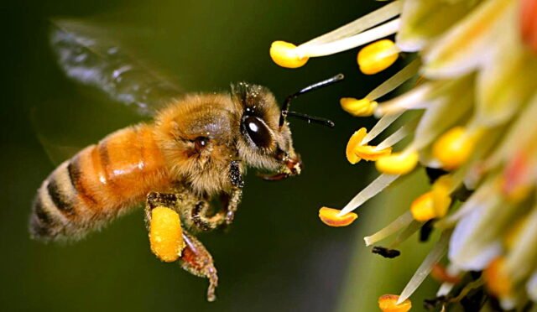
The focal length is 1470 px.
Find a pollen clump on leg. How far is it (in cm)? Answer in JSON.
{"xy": [165, 234], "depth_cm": 6.7}
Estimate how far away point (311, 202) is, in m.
0.09
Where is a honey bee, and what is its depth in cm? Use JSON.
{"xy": [163, 151], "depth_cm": 6.9}
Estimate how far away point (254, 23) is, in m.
0.08
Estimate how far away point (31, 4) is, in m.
0.09
